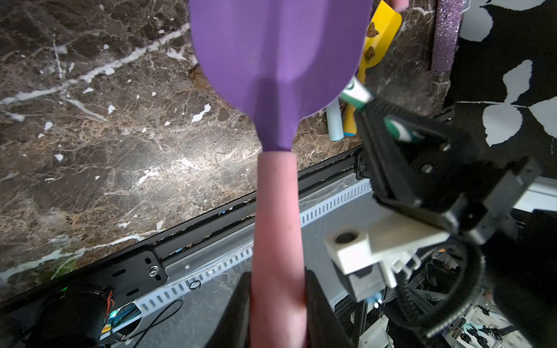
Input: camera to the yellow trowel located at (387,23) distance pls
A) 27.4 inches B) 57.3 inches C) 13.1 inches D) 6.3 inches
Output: C
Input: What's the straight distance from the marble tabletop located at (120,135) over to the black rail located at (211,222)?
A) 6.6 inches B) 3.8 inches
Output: A
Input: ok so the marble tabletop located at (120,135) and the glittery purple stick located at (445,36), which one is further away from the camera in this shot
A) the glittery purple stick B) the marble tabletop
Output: A
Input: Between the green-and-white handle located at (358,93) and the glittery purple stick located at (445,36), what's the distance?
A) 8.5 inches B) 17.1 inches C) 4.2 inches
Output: B
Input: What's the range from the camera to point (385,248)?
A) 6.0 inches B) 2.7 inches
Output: A
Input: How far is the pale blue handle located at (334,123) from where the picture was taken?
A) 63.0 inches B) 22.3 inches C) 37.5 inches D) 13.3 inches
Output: D
